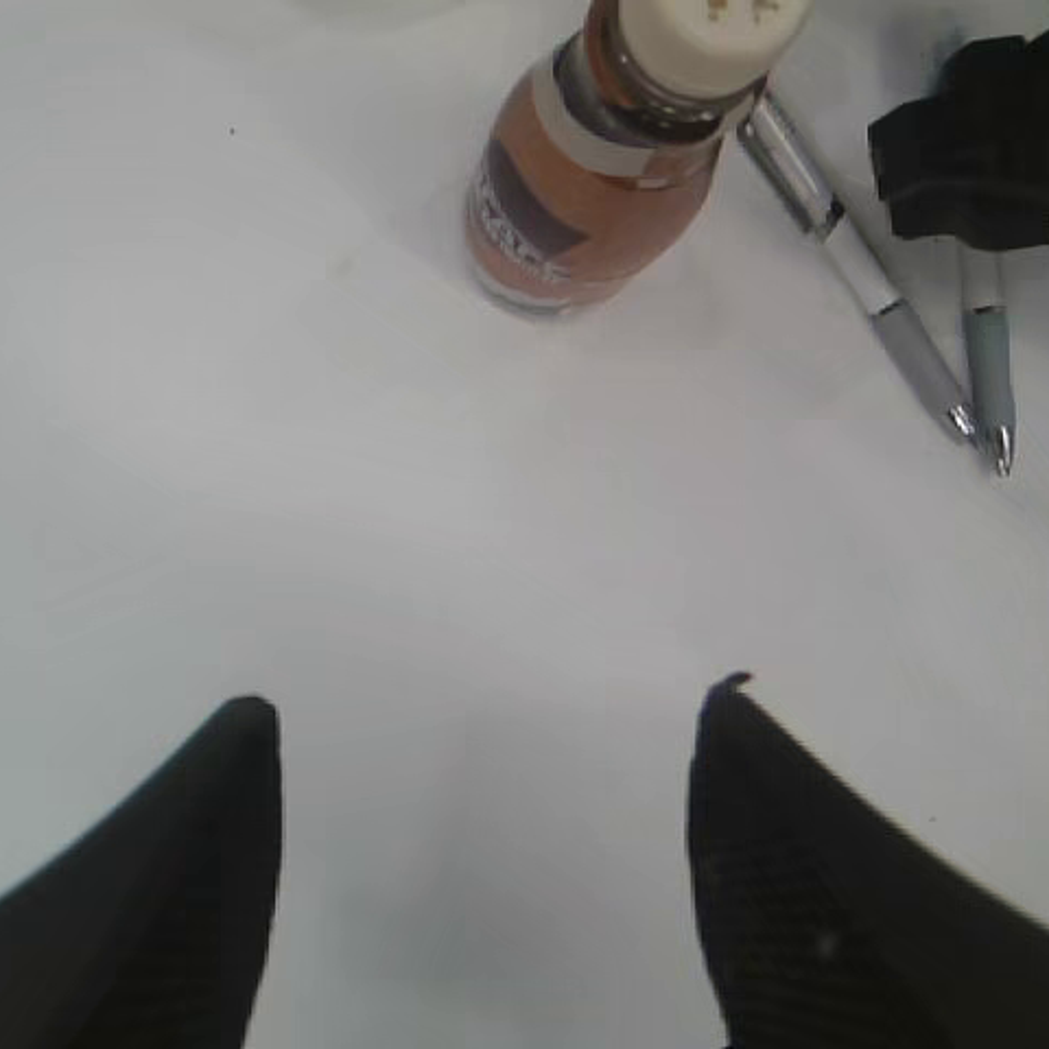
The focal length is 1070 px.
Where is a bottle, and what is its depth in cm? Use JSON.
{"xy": [593, 175], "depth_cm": 24.3}
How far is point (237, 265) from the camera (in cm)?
33.9
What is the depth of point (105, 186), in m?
0.34
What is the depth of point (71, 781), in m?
0.33
